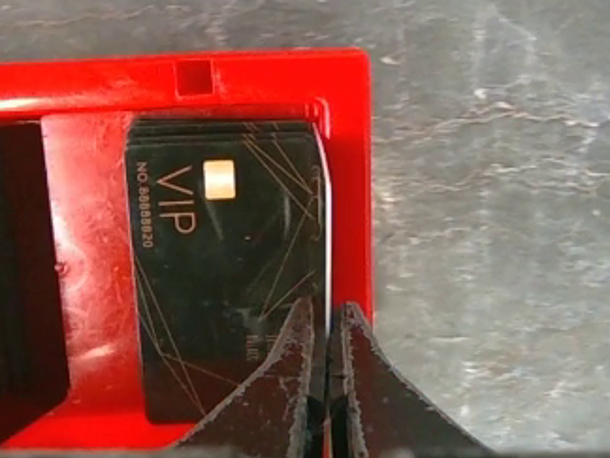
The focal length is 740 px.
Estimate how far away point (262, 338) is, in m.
0.166
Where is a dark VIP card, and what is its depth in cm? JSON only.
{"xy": [224, 195], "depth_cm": 16.0}
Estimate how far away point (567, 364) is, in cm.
25.0
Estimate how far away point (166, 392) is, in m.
0.173
